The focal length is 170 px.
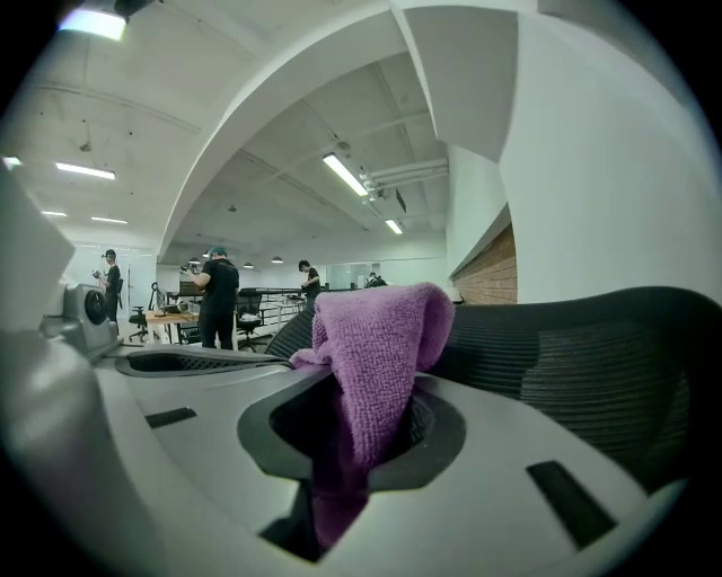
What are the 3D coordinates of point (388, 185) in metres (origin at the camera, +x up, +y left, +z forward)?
(1.610, -0.497, 2.525)

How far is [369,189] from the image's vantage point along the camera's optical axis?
267.4 cm

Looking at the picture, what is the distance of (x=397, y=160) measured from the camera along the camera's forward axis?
240.6cm

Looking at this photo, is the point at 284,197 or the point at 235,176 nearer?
the point at 235,176

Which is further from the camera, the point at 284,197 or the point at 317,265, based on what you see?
the point at 317,265

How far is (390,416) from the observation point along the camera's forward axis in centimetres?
6.3

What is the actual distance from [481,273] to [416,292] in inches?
68.98

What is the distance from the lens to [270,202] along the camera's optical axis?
11.528ft

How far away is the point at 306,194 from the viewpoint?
339.4cm

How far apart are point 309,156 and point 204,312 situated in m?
2.632

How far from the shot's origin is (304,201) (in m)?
3.671

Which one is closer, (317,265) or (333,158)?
(333,158)

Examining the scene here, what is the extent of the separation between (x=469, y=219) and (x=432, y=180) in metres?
1.960

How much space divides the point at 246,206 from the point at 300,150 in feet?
7.310

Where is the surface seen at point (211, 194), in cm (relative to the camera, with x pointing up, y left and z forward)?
(197.6, 323.1, 279.0)

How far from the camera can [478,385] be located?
10.1cm

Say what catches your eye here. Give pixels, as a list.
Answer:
- bench (170, 319)

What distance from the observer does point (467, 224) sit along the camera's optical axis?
1.284m
